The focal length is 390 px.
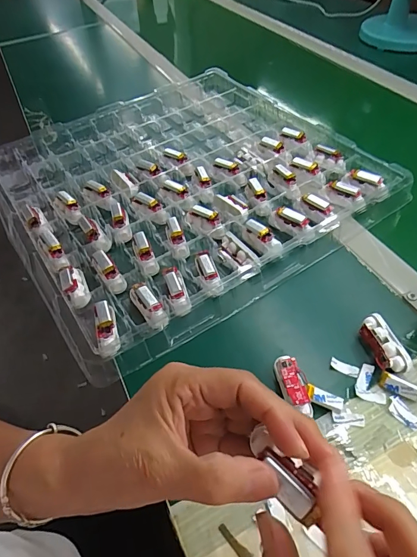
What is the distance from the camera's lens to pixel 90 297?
0.423m

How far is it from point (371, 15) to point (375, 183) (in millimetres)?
653

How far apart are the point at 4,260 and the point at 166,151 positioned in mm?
1302

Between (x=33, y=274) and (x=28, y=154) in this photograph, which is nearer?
(x=33, y=274)

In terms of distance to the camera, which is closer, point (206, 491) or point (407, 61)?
point (206, 491)

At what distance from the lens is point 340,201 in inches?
20.15

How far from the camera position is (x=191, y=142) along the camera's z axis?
64.2 cm

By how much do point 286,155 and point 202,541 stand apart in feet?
1.580

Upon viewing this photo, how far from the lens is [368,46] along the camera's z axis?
89.9 centimetres

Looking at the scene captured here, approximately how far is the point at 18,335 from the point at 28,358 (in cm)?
12.5

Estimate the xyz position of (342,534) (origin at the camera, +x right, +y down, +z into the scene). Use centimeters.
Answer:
(5.4, 10.2, 15.7)

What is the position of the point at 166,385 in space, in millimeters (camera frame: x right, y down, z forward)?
(-23, 59, 215)

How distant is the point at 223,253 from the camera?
1.516 ft

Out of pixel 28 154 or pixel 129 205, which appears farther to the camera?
pixel 28 154

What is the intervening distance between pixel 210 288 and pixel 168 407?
0.216 metres

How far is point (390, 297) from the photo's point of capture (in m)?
0.425

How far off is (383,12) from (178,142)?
675mm

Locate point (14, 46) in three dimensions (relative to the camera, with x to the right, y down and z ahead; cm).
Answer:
(-52.0, -62.1, 103.7)

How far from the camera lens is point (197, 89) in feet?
2.452

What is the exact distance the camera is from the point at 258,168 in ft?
1.824

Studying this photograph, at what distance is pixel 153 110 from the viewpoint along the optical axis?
721 millimetres

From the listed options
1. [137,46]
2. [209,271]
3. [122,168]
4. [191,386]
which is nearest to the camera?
[191,386]

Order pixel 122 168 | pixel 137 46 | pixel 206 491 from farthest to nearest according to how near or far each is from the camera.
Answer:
pixel 137 46
pixel 122 168
pixel 206 491
